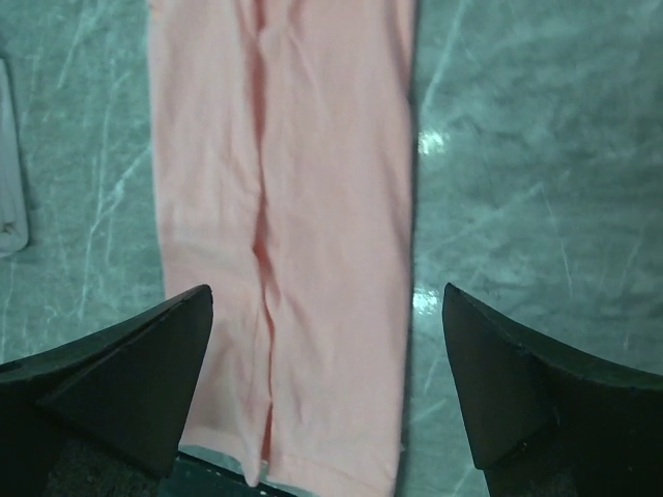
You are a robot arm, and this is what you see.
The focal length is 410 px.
**Order the point at (x=592, y=95) and the point at (x=385, y=355) by distance to the camera: which is closest?
(1) the point at (x=592, y=95) (2) the point at (x=385, y=355)**
1

**How far does the point at (x=79, y=271) lie from the point of view of this shot?
(1) 437 millimeters (2) 883 millimeters**
1

**Distance from the point at (x=318, y=430) to the point at (x=53, y=476)?
(1) 501 millimeters (2) 278 millimeters (3) 154 millimeters**
2

**Using depth, how far is the point at (x=79, y=271) from the point at (x=94, y=358)?
(1) 231 millimeters (2) 424 millimeters**
2

